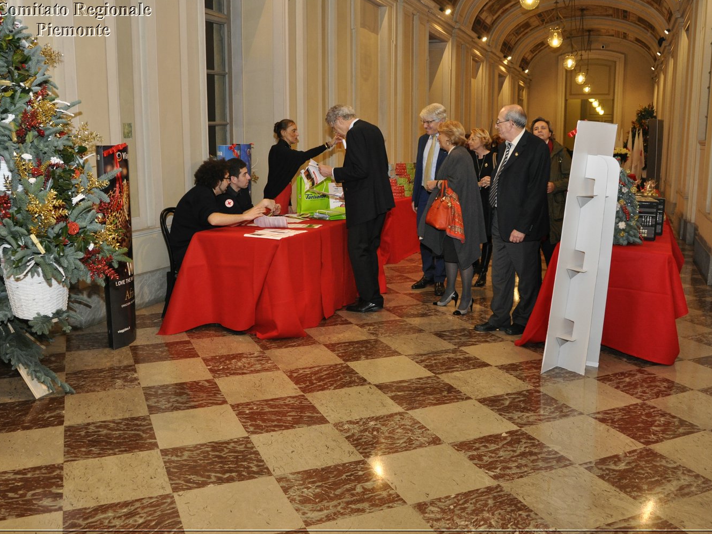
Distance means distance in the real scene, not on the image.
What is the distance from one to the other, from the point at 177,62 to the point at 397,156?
5.90m

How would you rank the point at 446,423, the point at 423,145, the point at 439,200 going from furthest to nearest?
the point at 423,145, the point at 439,200, the point at 446,423

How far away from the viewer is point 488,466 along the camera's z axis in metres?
2.93

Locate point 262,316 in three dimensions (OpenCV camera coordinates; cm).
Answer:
(-69, 36, 486)

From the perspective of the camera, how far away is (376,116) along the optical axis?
10.6m

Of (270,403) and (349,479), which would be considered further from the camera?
(270,403)

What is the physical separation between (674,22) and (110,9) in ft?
44.2

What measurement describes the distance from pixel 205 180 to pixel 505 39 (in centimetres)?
1749

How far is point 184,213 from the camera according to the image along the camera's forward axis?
511 cm

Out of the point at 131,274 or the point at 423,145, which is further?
the point at 423,145

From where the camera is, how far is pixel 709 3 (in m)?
9.20

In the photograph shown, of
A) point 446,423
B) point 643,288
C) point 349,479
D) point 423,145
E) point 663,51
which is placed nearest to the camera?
point 349,479

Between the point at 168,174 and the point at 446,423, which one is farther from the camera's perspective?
the point at 168,174

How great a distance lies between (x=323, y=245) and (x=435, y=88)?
33.3ft

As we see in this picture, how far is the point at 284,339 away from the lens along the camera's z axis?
4.90 meters

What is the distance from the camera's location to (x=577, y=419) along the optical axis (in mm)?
3454

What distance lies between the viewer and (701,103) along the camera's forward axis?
9.48 metres

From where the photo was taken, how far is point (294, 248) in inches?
191

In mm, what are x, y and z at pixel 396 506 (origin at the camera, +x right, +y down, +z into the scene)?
(156, 929, 2576)

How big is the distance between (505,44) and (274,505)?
20466mm

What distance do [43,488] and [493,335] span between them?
333 centimetres

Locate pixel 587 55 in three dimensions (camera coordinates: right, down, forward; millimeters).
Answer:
(8867, -8108, 25528)

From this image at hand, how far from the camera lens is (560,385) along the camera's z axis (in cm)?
397
